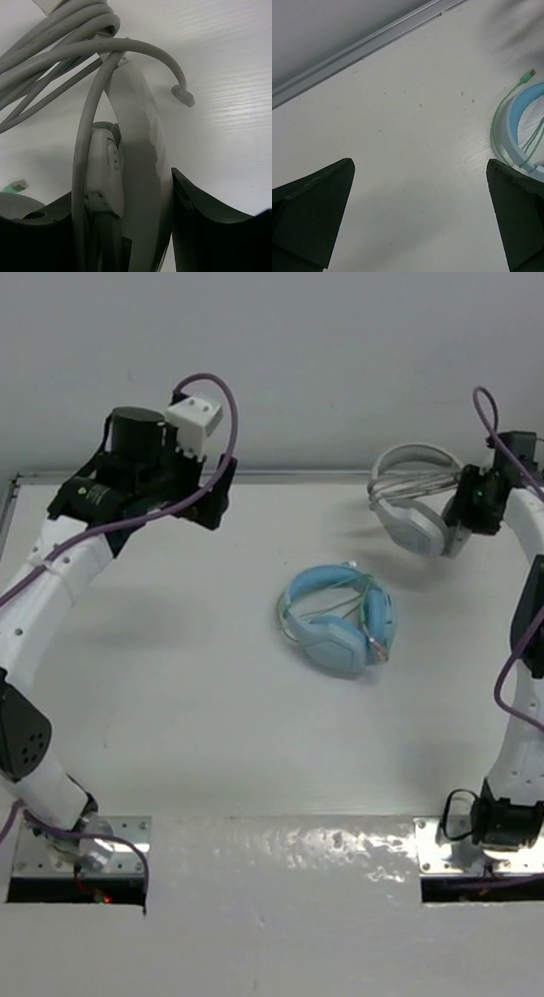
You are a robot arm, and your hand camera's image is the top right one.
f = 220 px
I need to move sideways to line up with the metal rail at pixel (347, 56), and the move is seven inches to the left.
